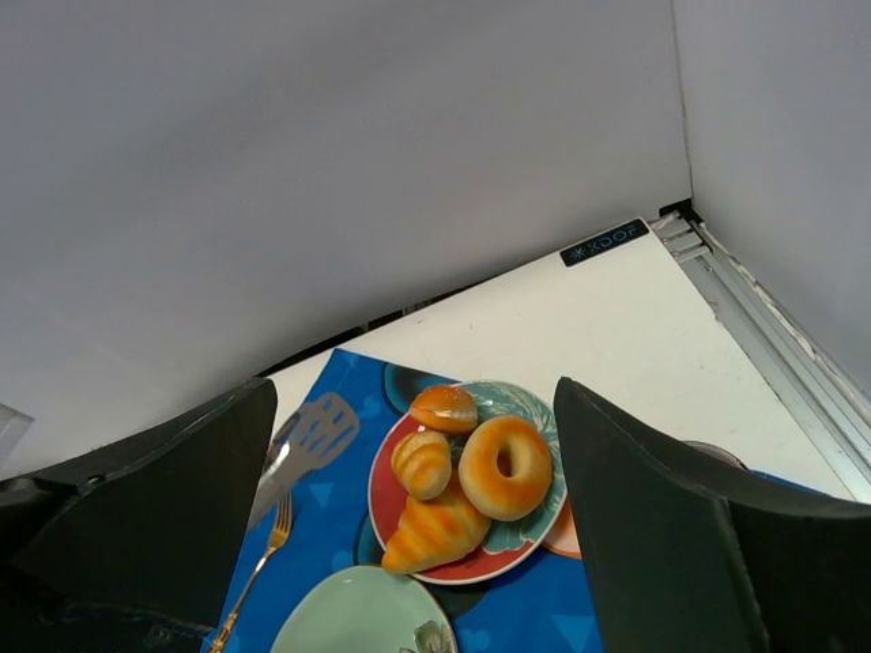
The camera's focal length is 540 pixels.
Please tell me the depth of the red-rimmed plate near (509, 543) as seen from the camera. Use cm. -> 47.6cm
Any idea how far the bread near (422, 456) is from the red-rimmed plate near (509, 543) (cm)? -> 11.0cm
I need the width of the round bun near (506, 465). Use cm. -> 8.4cm
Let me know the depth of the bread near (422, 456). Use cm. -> 48.2cm
